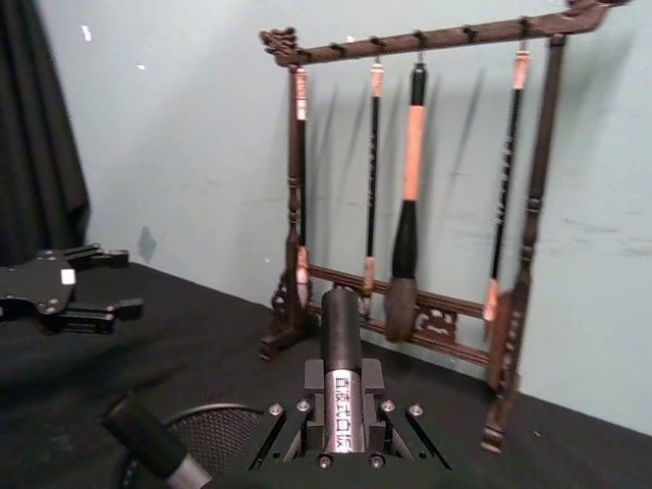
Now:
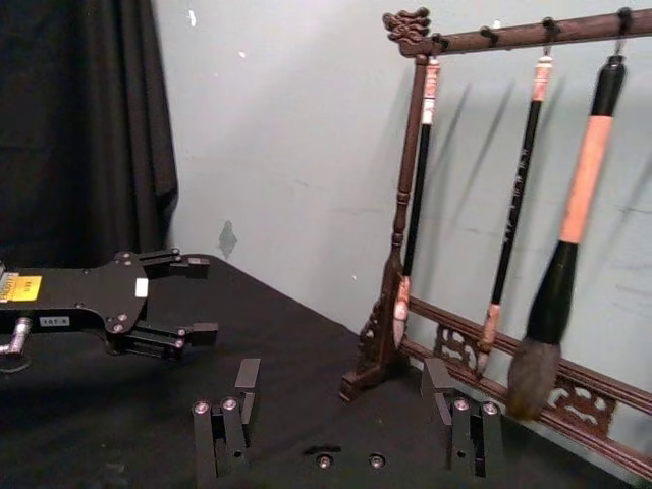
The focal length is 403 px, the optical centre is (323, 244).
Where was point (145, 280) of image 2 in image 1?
[70, 270]
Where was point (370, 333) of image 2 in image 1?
[280, 300]
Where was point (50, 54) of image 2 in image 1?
out of view
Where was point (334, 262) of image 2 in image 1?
[248, 249]
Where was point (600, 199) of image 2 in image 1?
[436, 168]
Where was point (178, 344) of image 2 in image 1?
[108, 317]
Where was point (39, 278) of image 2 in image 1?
out of view
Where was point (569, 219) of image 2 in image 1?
[407, 182]
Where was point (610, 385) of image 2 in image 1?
[451, 302]
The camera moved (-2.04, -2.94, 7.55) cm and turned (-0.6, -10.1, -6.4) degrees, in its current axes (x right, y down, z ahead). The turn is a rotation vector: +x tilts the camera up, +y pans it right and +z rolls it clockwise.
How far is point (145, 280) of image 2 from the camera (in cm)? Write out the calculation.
Same point in image 1: (70, 270)
Lens distortion: small
Without the rotation = (70, 270) rotated by (0.6, 10.1, 6.4) degrees = (159, 242)
Shift in y = 242 - 280 = -38 px
Pixels from centre = 242 - 244 = -2 px
Depth = (focal length · move down - pixels from centre · move ahead) / shift = (403 · (-2.94) - (-2) · 7.55) / (-38) = (-1184.82 - (-15.1)) / (-38) = -1169.72 / (-38) = 30.8 cm
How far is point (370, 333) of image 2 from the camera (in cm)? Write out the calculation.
Same point in image 1: (280, 300)
Lens distortion: small
Without the rotation = (280, 300) rotated by (0.6, 10.1, 6.4) degrees = (345, 294)
Shift in y = 294 - 333 = -39 px
Pixels from centre = 294 - 244 = 50 px
Depth = (focal length · move down - pixels from centre · move ahead) / shift = (403 · (-2.94) - 50 · 7.55) / (-39) = (-1184.82 - 377.5) / (-39) = -1562.32 / (-39) = 40.1 cm
